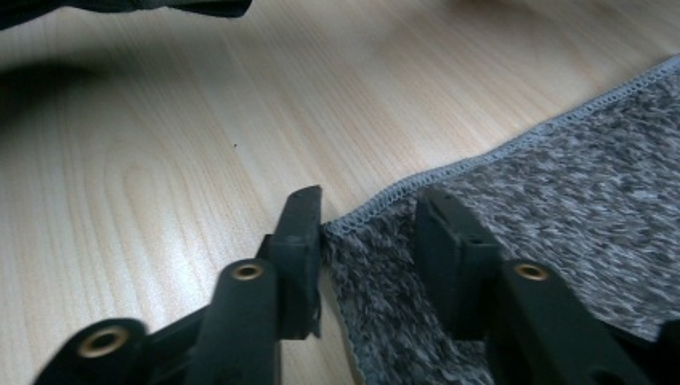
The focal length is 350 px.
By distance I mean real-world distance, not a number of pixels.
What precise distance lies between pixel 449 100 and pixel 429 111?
0.011 meters

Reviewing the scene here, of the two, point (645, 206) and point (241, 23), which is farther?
point (241, 23)

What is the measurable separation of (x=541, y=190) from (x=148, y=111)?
14.8 centimetres

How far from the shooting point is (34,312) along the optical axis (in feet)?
0.338

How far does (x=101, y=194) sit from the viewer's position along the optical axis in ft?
0.392

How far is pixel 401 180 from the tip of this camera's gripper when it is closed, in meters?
0.020

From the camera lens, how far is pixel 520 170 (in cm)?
12.3

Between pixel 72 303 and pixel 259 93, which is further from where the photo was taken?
pixel 259 93

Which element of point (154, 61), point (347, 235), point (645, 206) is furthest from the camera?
point (154, 61)

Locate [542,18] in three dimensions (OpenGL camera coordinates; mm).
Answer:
(95, 81, -160)

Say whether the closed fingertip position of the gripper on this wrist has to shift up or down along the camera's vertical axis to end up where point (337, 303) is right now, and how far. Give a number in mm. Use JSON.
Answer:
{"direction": "down", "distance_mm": 24}

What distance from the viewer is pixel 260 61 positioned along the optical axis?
14.6 cm

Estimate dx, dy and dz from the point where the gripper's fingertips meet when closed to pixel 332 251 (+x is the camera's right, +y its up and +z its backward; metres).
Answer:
(-0.011, -0.007, 0.020)

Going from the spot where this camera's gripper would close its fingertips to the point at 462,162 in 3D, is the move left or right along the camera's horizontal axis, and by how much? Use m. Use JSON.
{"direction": "right", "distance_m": 0.036}

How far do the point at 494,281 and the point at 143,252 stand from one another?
10.3cm

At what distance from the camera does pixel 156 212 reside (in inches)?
4.61

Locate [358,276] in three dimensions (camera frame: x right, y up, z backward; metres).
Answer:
(0.005, -0.021, -0.090)

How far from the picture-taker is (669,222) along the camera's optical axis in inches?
4.49

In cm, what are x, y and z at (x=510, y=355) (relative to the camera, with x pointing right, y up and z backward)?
(3.1, -2.9, -6.3)

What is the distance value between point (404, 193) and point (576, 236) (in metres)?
0.060

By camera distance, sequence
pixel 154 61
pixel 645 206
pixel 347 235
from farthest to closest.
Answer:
pixel 154 61, pixel 645 206, pixel 347 235

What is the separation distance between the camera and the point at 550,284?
0.206ft

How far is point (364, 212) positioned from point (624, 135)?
0.107 meters

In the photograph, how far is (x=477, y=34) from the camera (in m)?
0.155

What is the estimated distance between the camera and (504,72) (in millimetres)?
146

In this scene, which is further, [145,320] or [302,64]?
[302,64]

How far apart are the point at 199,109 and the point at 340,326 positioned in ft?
0.315
